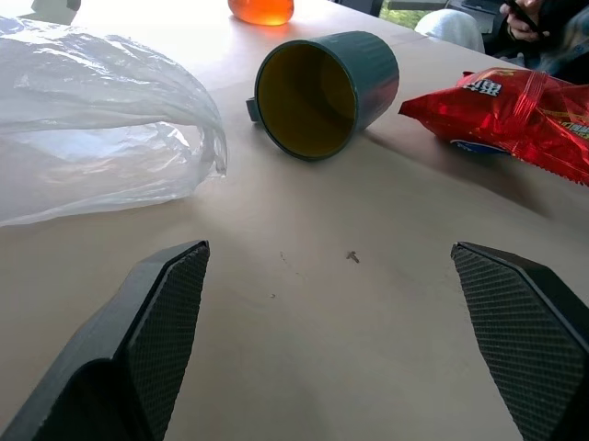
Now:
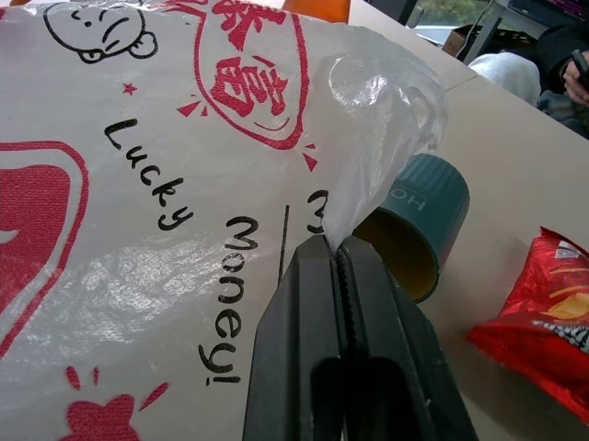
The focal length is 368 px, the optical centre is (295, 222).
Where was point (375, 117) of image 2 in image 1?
out of view
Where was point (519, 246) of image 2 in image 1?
hidden
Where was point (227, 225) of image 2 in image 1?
out of view
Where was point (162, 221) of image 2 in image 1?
out of view
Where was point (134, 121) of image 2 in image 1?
out of view
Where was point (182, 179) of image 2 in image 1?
out of view
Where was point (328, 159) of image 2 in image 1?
out of view
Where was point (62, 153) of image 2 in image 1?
out of view
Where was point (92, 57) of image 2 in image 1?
out of view
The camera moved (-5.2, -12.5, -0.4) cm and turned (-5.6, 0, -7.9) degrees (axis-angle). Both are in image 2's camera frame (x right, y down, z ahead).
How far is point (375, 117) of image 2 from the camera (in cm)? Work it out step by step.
Match in image 1: out of view, so can't triangulate
Depth ≈ 11.1 cm
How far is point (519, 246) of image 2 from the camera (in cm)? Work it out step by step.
Match in image 1: hidden, so can't triangulate
Depth ≈ 30.8 cm
